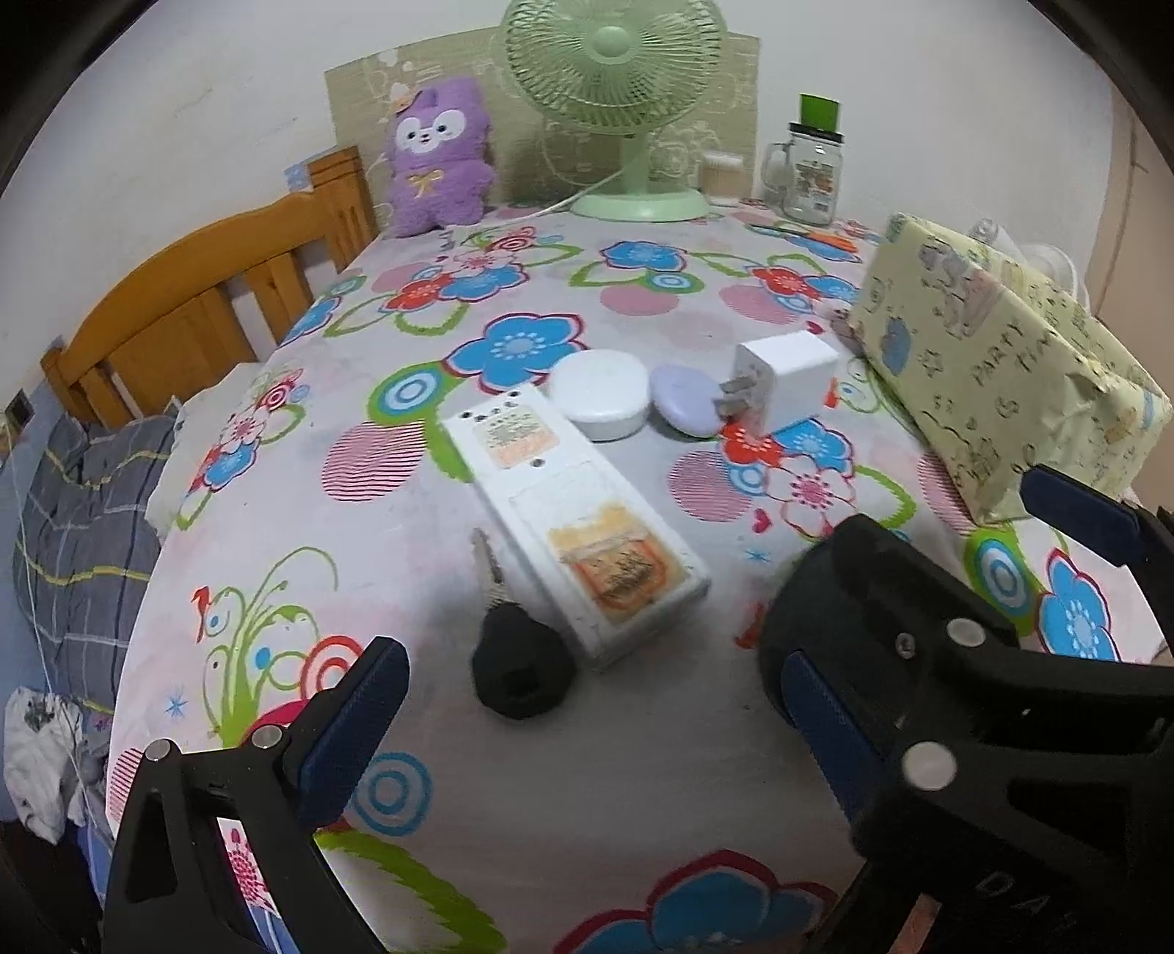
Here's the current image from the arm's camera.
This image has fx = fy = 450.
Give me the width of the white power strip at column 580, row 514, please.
~0.043 m
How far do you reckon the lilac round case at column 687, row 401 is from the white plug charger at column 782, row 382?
~0.042 m
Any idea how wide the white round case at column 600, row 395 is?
~0.043 m
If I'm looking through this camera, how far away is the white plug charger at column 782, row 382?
~0.170 m
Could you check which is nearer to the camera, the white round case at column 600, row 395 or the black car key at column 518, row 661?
the black car key
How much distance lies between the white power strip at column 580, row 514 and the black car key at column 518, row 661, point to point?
~0.050 m
